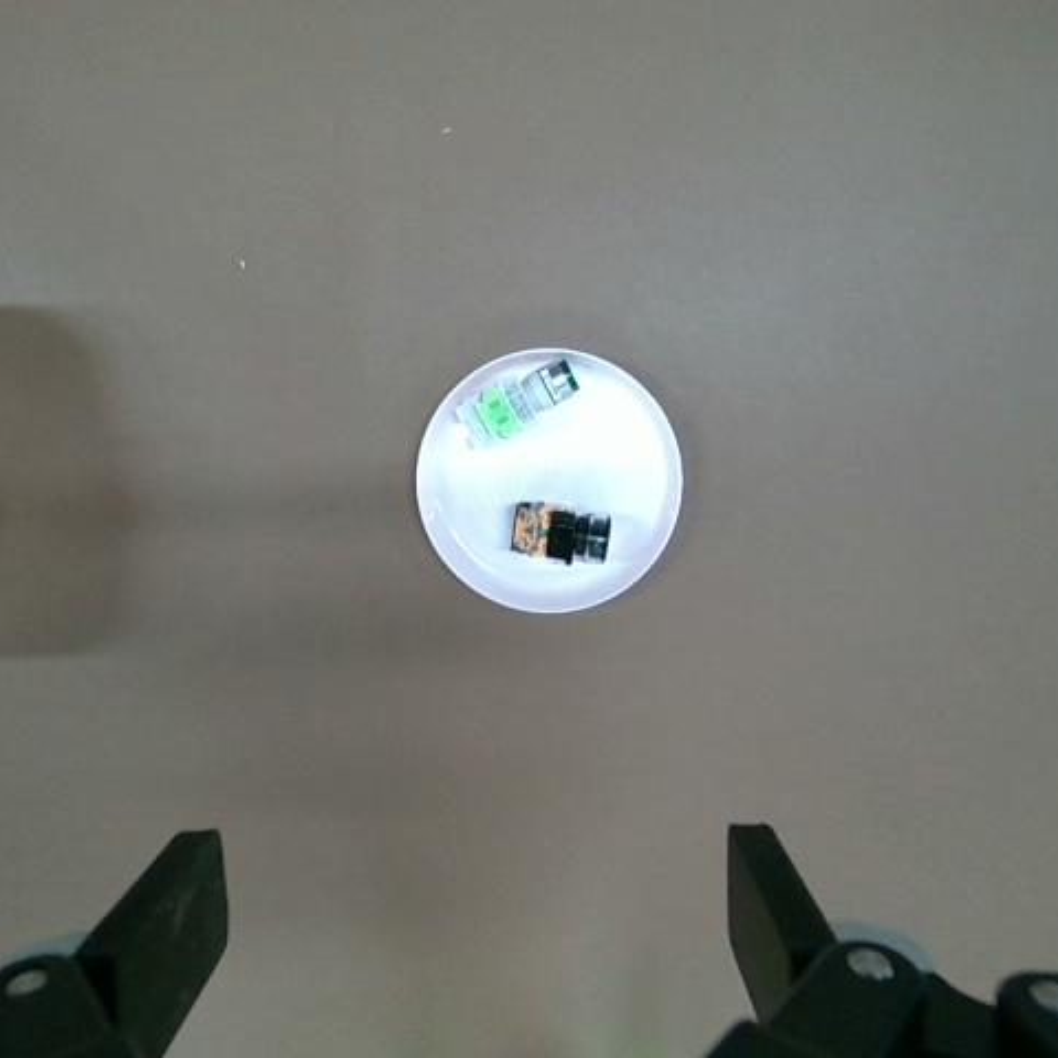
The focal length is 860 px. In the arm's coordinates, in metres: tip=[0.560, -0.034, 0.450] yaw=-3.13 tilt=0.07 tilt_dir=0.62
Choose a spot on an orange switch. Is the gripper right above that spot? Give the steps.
Orange switch: at (558, 532)
Going straight down, the gripper lands at: (547, 518)
Gap right in the picture ≈ 0.008 m
Gap up in the picture ≈ -0.010 m
Picture right, in the arm's axes = (cos(yaw), sin(yaw)) = (cos(-3.13), sin(-3.13)) = (-1.000, -0.012)
Picture up, in the arm's axes = (-sin(yaw), cos(yaw)) = (0.012, -1.000)
Move = gap right × picture right + gap up × picture up = 0.008 × (-1.000, -0.012) + (-0.010) × (0.012, -1.000) = (-0.008, 0.010) m
Goal = tip + move = (0.560, -0.034) + (-0.008, 0.010) = (0.552, -0.024) m
Length of the move = √((-0.008)² + 0.010²) = 0.013 m
Lined up (within 0.02 m)? 0.013 < 0.02, so yes
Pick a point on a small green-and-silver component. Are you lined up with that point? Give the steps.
Small green-and-silver component: at (521, 402)
Going straight down, the gripper lands at: (547, 518)
Gap right in the picture ≈ -0.016 m
Gap up in the picture ≈ 0.080 m
Picture right, in the arm's axes = (cos(yaw), sin(yaw)) = (cos(-3.13), sin(-3.13)) = (-1.000, -0.012)
Picture up, in the arm's axes = (-sin(yaw), cos(yaw)) = (0.012, -1.000)
Move = gap right × picture right + gap up × picture up = -0.016 × (-1.000, -0.012) + 0.080 × (0.012, -1.000) = (0.017, -0.080) m
Goal = tip + move = (0.560, -0.034) + (0.017, -0.080) = (0.577, -0.114) m
Length of the move = √(0.017² + (-0.080)²) = 0.082 m
Lined up (within 0.02 m)? 0.082 ≥ 0.02, so no
